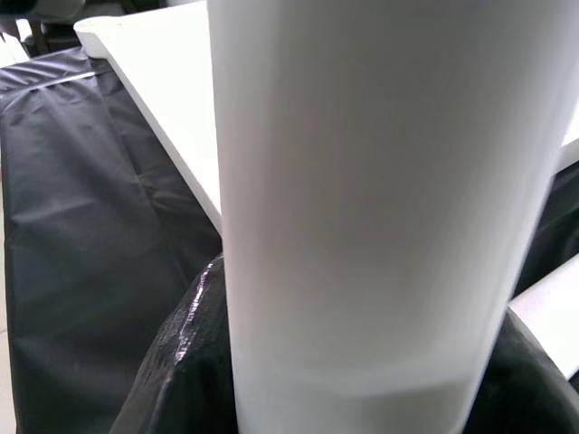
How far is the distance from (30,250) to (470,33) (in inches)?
12.62

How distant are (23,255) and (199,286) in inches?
10.62

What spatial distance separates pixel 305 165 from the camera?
4.9cm

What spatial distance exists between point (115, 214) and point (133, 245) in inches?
1.57

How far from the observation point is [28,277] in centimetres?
25.7

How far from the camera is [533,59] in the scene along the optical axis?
0.044 metres

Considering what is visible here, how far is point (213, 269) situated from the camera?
0.073 meters

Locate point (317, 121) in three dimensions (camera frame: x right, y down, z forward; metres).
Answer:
(0.004, -0.011, 0.047)

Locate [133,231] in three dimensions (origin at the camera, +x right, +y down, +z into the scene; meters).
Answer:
(-0.123, 0.017, 0.286)

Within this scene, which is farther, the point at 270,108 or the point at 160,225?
the point at 160,225

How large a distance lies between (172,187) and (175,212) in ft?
0.097

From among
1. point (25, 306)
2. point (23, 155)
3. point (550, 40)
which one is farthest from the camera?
point (23, 155)

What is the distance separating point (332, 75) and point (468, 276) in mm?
36

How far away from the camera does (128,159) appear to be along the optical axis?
348 millimetres

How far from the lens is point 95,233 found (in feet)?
0.934

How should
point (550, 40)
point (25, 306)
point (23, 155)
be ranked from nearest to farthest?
point (550, 40), point (25, 306), point (23, 155)

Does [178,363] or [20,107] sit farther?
[20,107]

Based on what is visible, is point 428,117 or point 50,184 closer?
point 428,117

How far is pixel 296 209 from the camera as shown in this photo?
0.170ft

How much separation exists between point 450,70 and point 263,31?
24 millimetres

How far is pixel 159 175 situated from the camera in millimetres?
331

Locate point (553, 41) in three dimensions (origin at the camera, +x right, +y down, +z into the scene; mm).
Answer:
(32, -20, 44)

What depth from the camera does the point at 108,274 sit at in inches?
10.23
